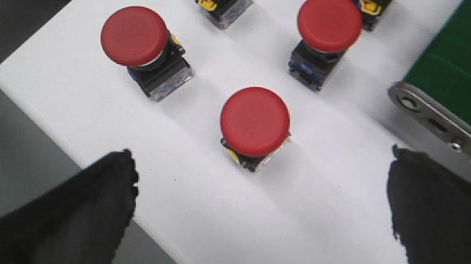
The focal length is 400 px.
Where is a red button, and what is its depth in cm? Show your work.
Pixel: (255, 115)
Endpoints: (255, 87), (255, 156)
Apparent size = 156 - 87 = 69 px
Physical size ~ 3.8 cm
Depth = focal length * physical size / apparent size = 400 * 3.8 / 69 = 22.0 cm
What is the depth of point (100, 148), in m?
0.289
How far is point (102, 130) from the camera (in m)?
0.293
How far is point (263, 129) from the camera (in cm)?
21.7
